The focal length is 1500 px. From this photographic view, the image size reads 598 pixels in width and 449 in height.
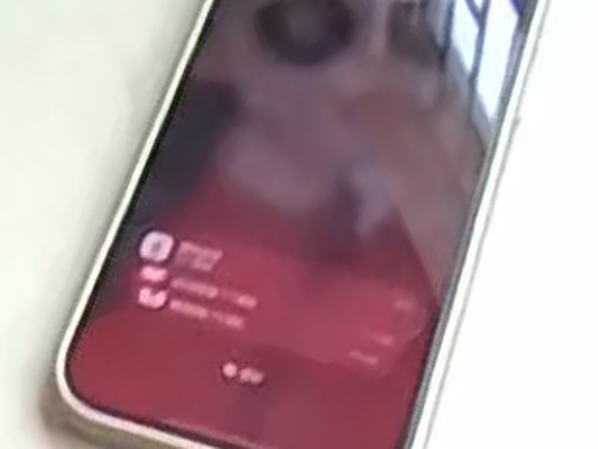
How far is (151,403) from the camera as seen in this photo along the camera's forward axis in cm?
30.7

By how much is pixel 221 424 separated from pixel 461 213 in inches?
2.79

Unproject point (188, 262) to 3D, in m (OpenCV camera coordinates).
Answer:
(-0.024, 0.008, 0.327)

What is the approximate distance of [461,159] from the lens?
0.338 meters

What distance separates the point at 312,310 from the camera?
0.323 m

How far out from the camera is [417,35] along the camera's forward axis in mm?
360

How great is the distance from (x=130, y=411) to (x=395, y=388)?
55 millimetres

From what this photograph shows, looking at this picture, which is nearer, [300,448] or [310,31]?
[300,448]

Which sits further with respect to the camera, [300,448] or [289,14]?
[289,14]

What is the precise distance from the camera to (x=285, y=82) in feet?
1.159

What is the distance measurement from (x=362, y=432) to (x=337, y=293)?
0.110ft

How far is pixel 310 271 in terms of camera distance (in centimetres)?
32.8

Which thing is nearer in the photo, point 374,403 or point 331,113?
point 374,403

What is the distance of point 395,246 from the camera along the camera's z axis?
1.079 ft

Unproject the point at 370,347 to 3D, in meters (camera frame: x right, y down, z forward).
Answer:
(0.015, 0.026, 0.317)

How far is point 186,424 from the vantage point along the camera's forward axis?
306 mm

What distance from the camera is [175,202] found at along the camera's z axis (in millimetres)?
336

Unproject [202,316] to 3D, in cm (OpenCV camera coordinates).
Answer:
(-2.1, 2.0, 32.2)

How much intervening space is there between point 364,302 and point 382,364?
0.050 feet

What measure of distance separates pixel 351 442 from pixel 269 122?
0.267 ft

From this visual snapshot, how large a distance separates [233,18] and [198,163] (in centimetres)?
4.1
